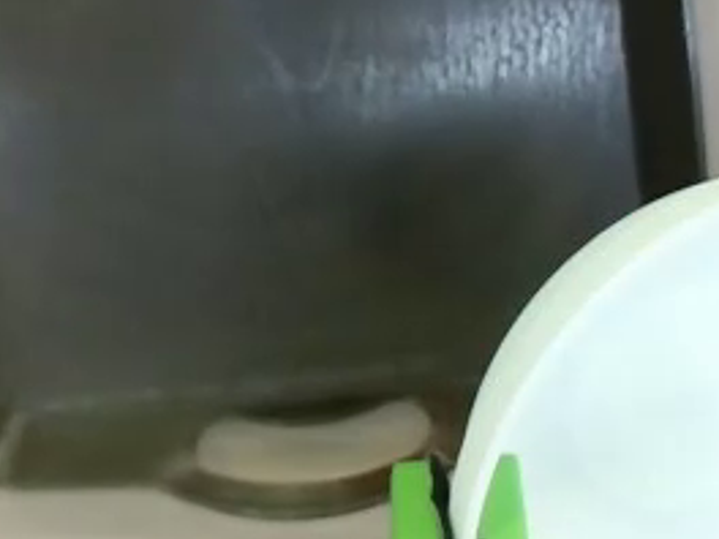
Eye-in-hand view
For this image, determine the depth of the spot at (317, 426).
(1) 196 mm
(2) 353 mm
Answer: 2
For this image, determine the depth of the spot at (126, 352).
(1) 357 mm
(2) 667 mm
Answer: 1
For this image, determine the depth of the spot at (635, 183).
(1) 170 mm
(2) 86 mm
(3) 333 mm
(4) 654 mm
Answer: 3
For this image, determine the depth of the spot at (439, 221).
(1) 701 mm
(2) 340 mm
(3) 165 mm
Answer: 2
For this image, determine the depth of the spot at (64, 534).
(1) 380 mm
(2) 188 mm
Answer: 1
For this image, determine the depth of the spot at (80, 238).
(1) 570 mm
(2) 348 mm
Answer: 2
